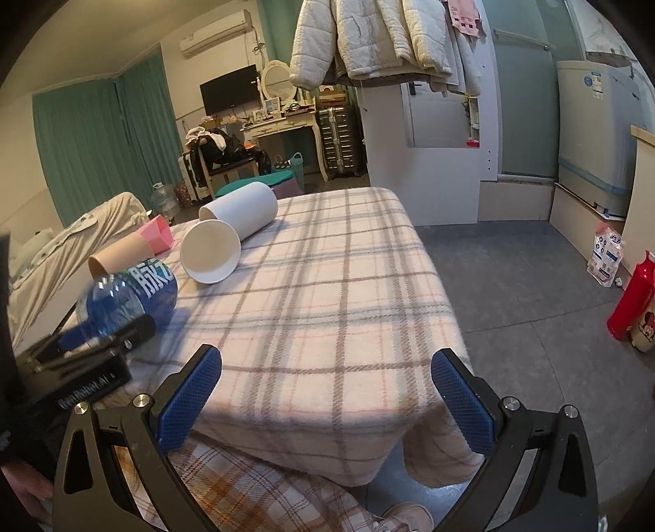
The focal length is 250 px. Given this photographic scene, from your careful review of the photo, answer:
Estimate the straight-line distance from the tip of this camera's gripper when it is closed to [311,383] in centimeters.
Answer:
4.2

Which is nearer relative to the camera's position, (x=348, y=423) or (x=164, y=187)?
(x=348, y=423)

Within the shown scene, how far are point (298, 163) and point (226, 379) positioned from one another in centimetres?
204.8

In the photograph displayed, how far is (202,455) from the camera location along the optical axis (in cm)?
17.2

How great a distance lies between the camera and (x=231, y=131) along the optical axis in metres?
2.279

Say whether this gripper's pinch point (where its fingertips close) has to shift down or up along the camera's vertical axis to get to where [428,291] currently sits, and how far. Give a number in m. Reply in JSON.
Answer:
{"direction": "up", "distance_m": 0.022}

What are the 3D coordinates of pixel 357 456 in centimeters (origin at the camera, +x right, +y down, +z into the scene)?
(2.2, 13.5, 15.1)

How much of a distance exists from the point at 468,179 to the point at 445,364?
4.419ft

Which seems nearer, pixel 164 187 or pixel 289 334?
pixel 289 334

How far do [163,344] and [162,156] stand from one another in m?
3.731

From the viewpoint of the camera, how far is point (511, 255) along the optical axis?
0.978 metres

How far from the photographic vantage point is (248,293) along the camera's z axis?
0.798 feet

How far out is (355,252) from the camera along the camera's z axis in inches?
10.53

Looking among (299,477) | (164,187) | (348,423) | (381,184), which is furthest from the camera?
(164,187)

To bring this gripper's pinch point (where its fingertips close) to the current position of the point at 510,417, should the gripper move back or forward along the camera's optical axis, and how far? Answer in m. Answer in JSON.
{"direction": "back", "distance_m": 0.076}

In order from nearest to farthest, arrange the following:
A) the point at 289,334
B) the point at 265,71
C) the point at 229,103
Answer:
the point at 289,334, the point at 265,71, the point at 229,103

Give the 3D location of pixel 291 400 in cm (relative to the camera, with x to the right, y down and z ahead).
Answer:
(-2.3, 7.9, 14.3)

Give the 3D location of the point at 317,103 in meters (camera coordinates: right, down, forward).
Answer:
(-0.103, -1.640, 2.019)

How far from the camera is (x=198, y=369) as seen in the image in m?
0.085

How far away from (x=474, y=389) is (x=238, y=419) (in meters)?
0.145

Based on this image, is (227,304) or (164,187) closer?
(227,304)

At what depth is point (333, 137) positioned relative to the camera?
2.056 meters

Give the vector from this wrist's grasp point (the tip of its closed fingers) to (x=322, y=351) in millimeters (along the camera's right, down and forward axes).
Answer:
(-5, 17, 43)

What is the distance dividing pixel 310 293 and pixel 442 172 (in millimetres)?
1197

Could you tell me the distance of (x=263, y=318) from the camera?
0.210 m

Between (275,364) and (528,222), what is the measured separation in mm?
1691

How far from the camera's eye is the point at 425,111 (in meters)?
1.092
